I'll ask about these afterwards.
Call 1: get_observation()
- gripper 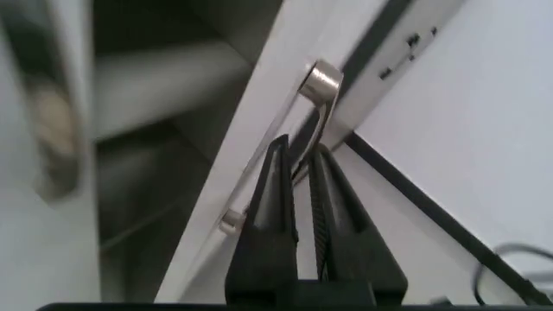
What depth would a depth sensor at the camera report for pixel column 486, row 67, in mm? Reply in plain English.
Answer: Pixel column 486, row 67 appears at a camera distance of 886 millimeters.
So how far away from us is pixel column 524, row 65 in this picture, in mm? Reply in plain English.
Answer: The depth of pixel column 524, row 65 is 839 millimeters.
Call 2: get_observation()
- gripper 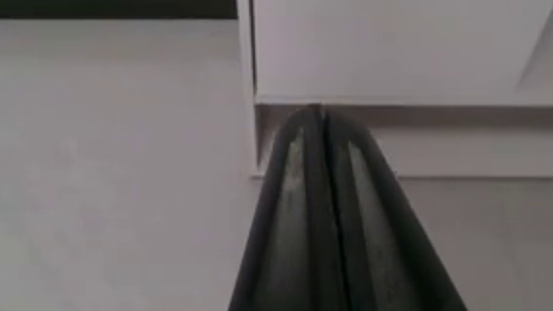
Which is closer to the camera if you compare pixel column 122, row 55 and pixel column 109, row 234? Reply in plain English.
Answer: Between pixel column 122, row 55 and pixel column 109, row 234, the one closer to the camera is pixel column 109, row 234.
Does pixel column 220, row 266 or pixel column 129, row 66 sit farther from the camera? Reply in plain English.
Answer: Out of pixel column 220, row 266 and pixel column 129, row 66, the one further from the camera is pixel column 129, row 66.
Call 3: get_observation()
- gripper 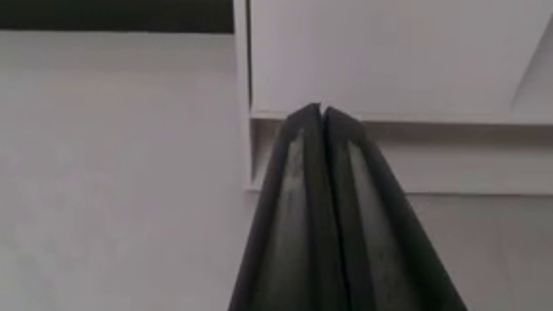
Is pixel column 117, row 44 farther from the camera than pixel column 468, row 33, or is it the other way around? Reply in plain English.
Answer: Out of pixel column 117, row 44 and pixel column 468, row 33, the one further from the camera is pixel column 117, row 44.
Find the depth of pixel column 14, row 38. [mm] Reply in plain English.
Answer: The depth at pixel column 14, row 38 is 897 millimeters.
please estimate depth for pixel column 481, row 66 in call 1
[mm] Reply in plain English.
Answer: Relative to the camera, pixel column 481, row 66 in call 1 sits at a depth of 892 millimeters.
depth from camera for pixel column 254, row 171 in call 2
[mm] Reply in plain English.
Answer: By my estimate, pixel column 254, row 171 in call 2 is 748 millimeters from the camera.
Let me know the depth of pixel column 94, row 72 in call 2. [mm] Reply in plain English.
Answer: The distance from the camera to pixel column 94, row 72 in call 2 is 849 millimeters.
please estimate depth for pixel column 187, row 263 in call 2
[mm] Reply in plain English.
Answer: Measured from the camera, pixel column 187, row 263 in call 2 is 698 millimeters away.
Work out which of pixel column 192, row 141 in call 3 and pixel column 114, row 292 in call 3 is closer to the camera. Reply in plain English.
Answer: Looking at pixel column 192, row 141 in call 3 and pixel column 114, row 292 in call 3, the camera sits closer to pixel column 114, row 292 in call 3.
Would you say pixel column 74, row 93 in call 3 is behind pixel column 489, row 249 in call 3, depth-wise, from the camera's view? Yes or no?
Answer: yes
